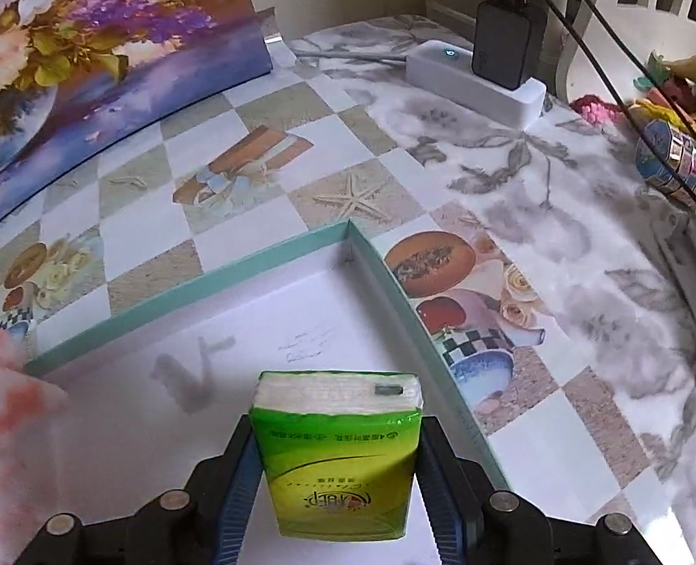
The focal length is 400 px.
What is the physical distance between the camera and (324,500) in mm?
108

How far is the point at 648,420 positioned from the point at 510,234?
0.426 ft

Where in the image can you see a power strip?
[474,83]

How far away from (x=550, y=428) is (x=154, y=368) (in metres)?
0.199

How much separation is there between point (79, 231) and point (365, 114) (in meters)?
0.239

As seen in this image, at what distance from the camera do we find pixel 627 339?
0.574 feet

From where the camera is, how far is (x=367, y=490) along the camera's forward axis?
4.17 inches

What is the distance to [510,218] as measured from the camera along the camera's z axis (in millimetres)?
223

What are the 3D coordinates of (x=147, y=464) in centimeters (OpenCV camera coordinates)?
(-9.7, 8.6, 16.0)

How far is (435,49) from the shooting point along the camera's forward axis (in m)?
0.295

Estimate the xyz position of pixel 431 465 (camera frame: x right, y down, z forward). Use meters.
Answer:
(0.022, 0.046, 0.093)

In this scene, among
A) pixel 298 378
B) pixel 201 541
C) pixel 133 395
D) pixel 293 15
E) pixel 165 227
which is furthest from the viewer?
pixel 293 15

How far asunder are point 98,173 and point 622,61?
502 mm

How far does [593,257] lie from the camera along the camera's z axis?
8.04 inches

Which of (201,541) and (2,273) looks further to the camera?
(2,273)

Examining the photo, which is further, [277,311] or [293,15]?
[293,15]

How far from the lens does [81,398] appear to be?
18.0 cm

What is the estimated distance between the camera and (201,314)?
196mm
